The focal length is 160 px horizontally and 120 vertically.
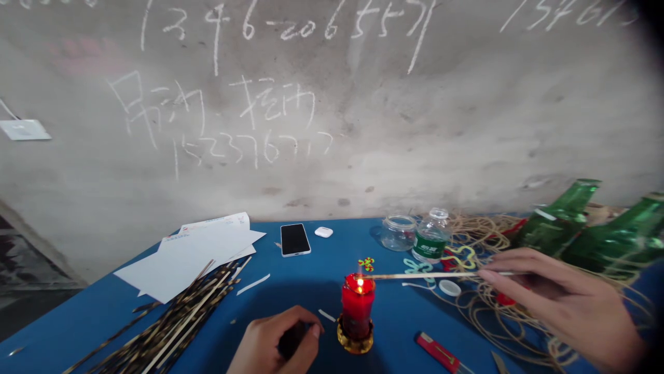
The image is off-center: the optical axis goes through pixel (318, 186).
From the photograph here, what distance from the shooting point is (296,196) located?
625 mm

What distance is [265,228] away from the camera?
1.889 feet

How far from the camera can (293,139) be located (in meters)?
0.52

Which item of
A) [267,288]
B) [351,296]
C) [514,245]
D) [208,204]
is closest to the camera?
[351,296]

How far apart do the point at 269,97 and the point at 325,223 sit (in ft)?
1.85

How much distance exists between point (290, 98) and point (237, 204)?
1.694 ft

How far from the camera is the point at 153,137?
51.6 centimetres

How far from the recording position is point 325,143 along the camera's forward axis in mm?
530

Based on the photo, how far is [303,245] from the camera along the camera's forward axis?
47.0 cm

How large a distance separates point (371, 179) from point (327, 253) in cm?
35.8

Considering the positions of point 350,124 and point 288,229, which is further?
point 288,229

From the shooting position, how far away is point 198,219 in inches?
26.32

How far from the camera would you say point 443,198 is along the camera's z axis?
63.5 cm

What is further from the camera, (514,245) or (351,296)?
(514,245)

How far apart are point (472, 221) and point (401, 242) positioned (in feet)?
0.86

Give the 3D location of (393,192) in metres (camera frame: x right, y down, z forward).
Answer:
(0.287, 0.031, 0.618)

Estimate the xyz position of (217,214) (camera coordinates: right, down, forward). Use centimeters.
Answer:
(-40.7, 14.9, 65.6)

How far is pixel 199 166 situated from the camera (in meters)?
0.56

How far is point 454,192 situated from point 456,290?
46.6 cm

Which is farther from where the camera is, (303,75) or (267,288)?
(303,75)

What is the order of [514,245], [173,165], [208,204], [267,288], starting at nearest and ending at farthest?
[267,288] < [514,245] < [173,165] < [208,204]

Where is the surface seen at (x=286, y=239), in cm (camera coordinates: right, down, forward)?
(-9.9, 21.5, 50.2)

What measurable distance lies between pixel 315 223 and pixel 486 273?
0.47 metres
